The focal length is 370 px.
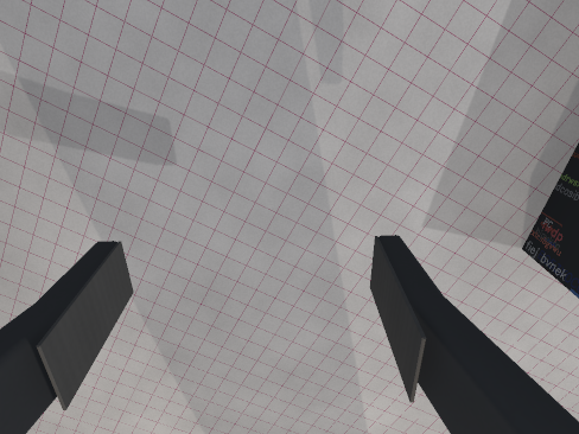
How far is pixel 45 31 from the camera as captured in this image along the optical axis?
0.440ft

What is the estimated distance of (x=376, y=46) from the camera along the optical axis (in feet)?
0.45

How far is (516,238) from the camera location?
0.557ft

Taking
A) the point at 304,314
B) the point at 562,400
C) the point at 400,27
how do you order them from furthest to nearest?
the point at 562,400, the point at 304,314, the point at 400,27

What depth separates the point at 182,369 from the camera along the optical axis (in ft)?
0.67

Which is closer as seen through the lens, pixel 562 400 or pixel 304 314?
pixel 304 314

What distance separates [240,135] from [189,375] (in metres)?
0.14

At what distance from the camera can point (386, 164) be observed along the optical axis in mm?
155

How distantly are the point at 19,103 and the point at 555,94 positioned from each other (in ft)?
0.68

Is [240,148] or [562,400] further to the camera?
[562,400]

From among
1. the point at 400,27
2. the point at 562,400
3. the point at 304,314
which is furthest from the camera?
the point at 562,400

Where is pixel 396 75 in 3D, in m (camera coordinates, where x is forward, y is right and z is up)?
(0.141, 0.040, 0.053)

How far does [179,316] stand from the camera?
0.616ft

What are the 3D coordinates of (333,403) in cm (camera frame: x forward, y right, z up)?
(21.4, 2.5, -10.7)

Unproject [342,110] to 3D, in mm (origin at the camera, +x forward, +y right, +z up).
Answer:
(146, 21, 41)

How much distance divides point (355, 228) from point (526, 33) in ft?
0.31

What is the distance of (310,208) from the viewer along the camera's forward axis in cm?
16.3

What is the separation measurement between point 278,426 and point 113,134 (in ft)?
0.61

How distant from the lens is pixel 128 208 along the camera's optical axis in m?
0.16

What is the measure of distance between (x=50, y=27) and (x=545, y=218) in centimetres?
20.9

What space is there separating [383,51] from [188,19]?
2.82 inches

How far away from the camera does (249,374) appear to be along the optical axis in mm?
204
